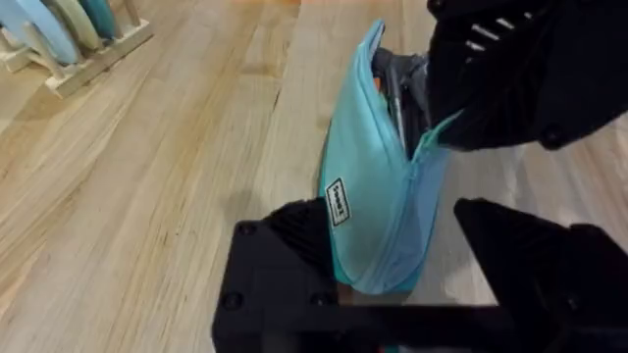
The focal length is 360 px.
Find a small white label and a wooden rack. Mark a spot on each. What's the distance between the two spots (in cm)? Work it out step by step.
Small white label: pixel (337, 194), depth ≈ 25.8 cm
Wooden rack: pixel (73, 75), depth ≈ 34.2 cm
Gap in the image plane ≈ 27.1 cm
Depth gap = 34.2 - 25.8 = 8.4 cm
Total distance = sqrt(gap in the image plane^2 + depth gap^2) = sqrt(27.1^2 + 8.4^2) = 28.4 cm
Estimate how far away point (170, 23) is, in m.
0.425
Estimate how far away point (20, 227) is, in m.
0.267
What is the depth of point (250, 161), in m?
0.319
